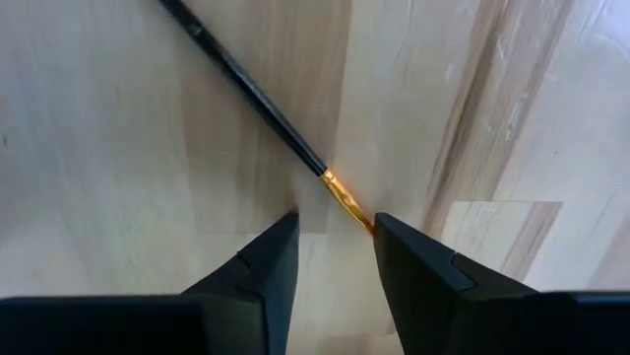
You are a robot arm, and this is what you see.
viewer distance to the spot at 308,151 (centimetres): 8.7
the spot at 518,81 depth (centimetres): 8.7
the thin dark-handled paintbrush @ 247,83 distance to camera (centimetres): 7.8
depth to the spot at 418,48 (centimetres): 8.0
